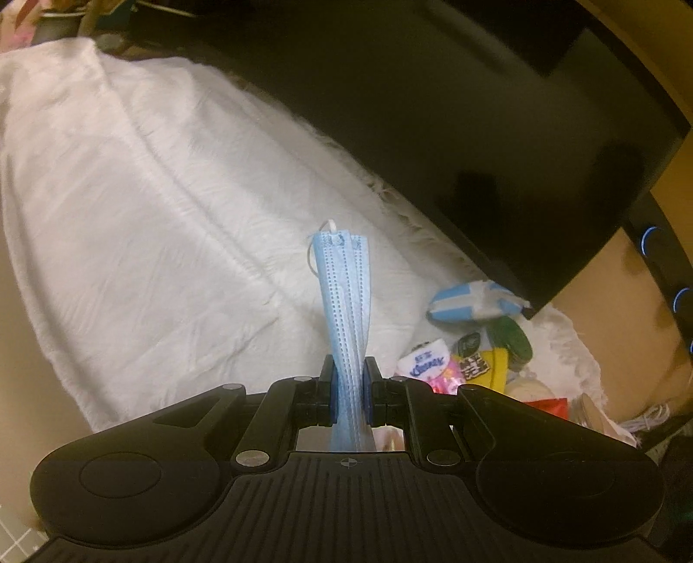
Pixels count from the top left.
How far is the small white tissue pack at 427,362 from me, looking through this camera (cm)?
about 27.8 cm

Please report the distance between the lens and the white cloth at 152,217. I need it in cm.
about 24.4 cm

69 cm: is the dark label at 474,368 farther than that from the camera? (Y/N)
N

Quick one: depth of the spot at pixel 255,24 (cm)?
about 37.2 cm

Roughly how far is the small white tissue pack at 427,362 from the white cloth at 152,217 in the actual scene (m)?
about 0.277 m

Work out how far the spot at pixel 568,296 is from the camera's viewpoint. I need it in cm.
about 48.8 cm

